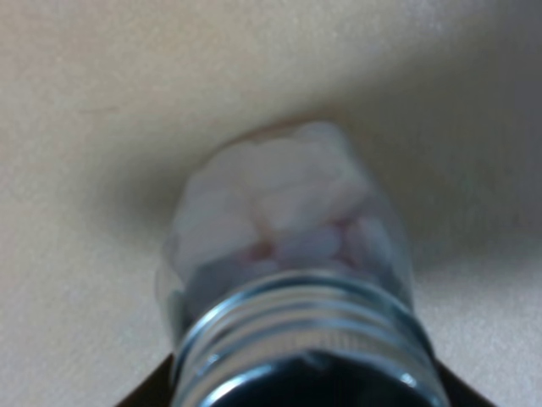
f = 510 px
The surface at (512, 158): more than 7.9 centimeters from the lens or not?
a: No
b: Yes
b: Yes
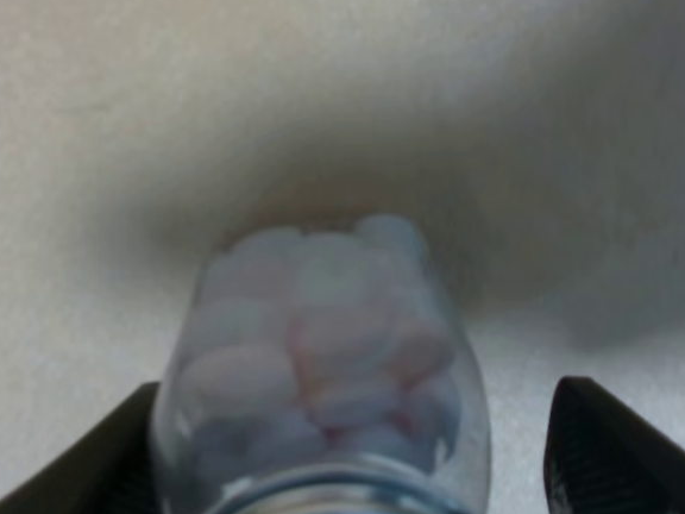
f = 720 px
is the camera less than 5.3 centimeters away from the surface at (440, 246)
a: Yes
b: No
b: No
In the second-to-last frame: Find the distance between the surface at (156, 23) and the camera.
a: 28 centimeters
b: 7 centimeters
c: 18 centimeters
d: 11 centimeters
d: 11 centimeters
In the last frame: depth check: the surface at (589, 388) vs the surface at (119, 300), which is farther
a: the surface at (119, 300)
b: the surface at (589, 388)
a: the surface at (119, 300)
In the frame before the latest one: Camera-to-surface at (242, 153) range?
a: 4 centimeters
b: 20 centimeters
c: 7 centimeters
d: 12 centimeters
d: 12 centimeters
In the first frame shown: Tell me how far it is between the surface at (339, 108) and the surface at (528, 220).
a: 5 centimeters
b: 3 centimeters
a: 5 centimeters
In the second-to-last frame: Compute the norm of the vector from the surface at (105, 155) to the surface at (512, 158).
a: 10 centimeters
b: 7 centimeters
a: 10 centimeters
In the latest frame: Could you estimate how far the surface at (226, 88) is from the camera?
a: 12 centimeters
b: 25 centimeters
a: 12 centimeters
